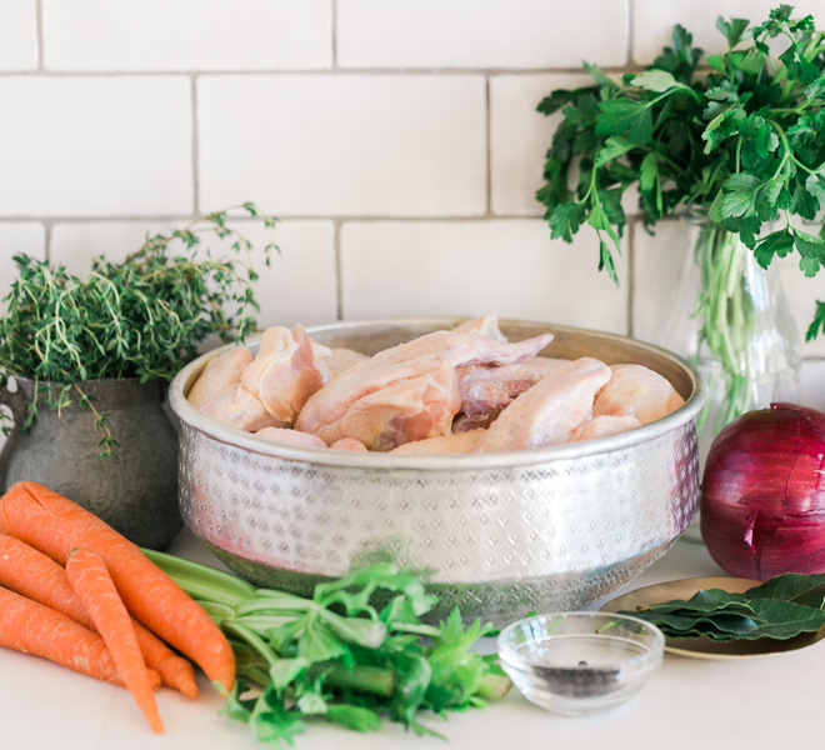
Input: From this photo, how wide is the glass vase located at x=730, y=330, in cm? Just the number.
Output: 8.6
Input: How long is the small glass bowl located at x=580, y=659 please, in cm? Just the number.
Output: 7.4
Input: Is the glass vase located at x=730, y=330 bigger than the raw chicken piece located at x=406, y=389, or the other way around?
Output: glass vase
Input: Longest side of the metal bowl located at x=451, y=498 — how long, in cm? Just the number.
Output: 24.3
